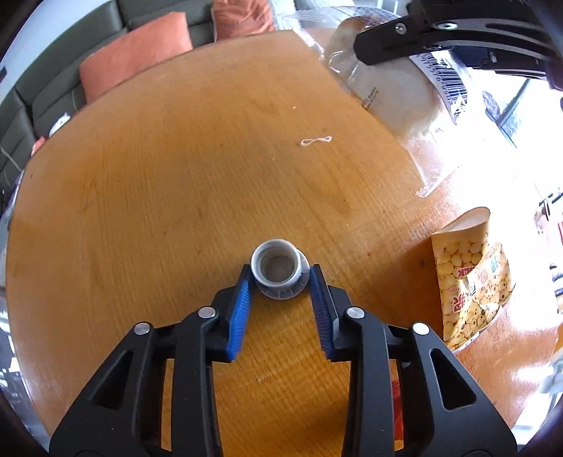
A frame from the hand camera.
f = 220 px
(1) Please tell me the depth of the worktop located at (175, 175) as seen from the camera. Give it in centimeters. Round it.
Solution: 16 centimeters.
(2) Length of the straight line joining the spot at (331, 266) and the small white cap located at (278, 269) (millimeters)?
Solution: That's roughly 36 millimeters.
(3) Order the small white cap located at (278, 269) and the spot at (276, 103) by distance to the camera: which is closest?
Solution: The small white cap located at (278, 269) is the nearer one.
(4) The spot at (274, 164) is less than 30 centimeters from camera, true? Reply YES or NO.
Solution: YES.
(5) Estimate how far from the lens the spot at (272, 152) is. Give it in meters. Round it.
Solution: The depth is 0.17 meters.
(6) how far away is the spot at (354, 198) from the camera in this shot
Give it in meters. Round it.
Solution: 0.16 meters, roughly.
